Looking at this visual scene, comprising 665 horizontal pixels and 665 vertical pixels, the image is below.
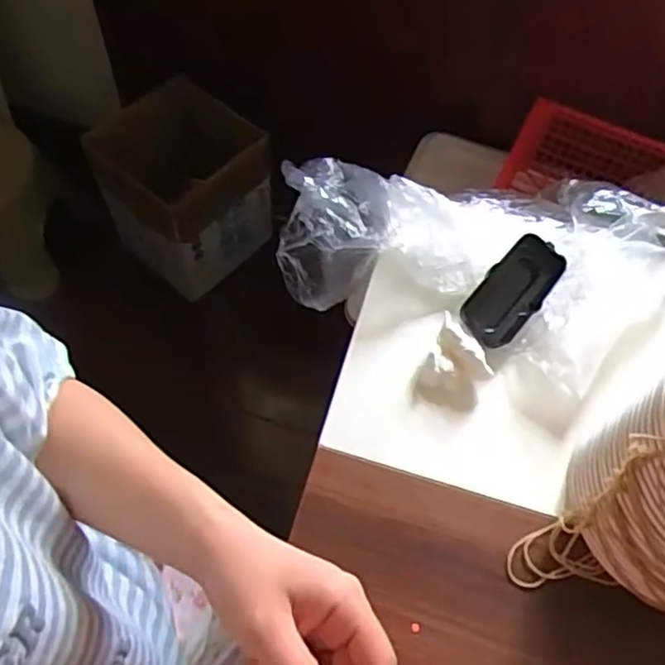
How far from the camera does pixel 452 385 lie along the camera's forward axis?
1.812ft

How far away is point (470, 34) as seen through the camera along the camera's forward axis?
1101mm

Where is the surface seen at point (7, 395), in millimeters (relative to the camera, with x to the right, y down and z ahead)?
(-175, 34, 351)

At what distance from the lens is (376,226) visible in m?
0.599

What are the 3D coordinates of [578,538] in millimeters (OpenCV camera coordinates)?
(188, 157, 497)

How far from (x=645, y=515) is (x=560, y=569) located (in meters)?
0.097

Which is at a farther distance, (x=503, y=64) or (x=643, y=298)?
(x=503, y=64)

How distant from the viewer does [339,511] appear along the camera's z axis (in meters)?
0.504

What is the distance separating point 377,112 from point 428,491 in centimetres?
107.2

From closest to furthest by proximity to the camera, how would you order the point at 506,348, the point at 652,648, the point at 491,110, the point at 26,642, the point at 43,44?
the point at 26,642 → the point at 652,648 → the point at 506,348 → the point at 43,44 → the point at 491,110

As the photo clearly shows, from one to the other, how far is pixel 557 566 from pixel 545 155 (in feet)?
2.794

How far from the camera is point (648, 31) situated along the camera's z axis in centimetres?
100.1

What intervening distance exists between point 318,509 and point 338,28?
989mm

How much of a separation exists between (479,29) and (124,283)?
0.826 m

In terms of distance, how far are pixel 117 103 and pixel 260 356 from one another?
556mm

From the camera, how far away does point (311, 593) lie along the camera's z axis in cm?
30.6

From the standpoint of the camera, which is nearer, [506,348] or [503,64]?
[506,348]

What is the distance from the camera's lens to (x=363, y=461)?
1.715 feet

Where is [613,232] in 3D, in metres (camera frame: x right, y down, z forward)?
(0.254, -0.090, 0.589)

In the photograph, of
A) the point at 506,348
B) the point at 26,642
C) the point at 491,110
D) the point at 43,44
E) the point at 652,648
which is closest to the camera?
the point at 26,642

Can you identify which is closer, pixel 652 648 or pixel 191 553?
pixel 191 553

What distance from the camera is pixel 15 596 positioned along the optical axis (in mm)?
305

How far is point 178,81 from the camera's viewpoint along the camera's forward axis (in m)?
1.182
